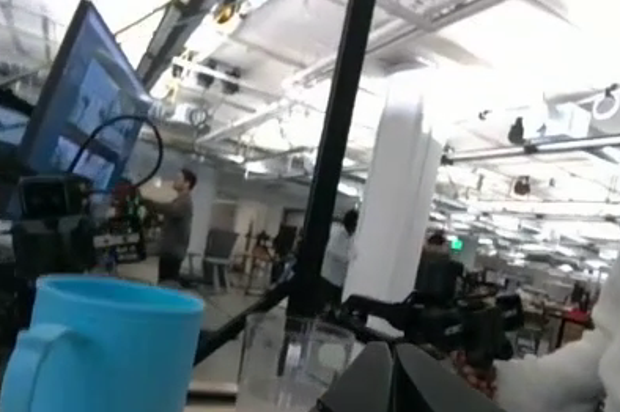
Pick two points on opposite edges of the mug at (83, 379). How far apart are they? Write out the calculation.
Actual span ≈ 8.9 cm
Opposite edges: (6, 364), (185, 399)
Apparent span = √((185 − 6)² + (399 − 364)²) = 182 px
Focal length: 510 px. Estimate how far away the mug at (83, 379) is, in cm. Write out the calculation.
Depth = focal length × actual span / apparent span = 510 × 8.9 / 182 = 24.9 cm
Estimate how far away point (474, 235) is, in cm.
510.6
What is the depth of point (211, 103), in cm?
508.3
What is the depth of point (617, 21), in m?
3.291
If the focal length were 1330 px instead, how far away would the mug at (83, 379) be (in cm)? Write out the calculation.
Depth = focal length × actual span / apparent span = 1330 × 8.9 / 182 = 65.0 cm
